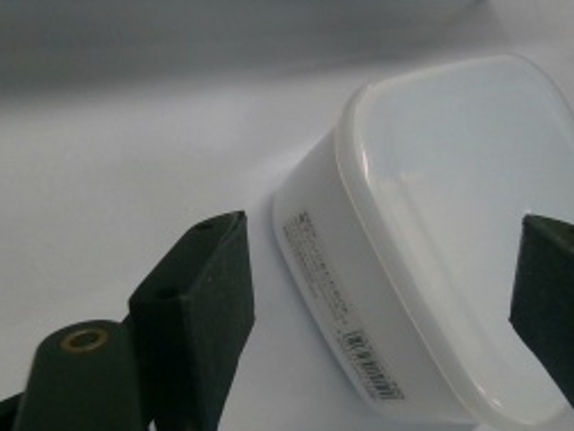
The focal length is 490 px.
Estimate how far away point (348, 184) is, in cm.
13.4
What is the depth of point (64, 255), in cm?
14.1
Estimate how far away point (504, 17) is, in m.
0.334
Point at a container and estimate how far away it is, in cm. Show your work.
Pixel: (452, 153)
Edges: (377, 83), (544, 418)
Size in the image = √((544 − 377)² + (418 − 83)²) = 374 px
True size ≈ 10.7 cm
Depth = focal length × true size / size in the image = 490 × 10.7 / 374 = 14.0 cm
